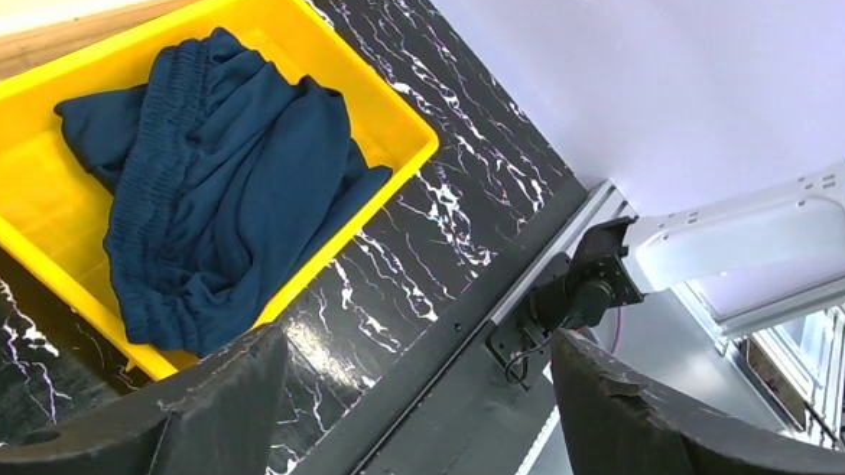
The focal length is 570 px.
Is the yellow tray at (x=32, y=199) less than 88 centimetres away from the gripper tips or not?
Yep
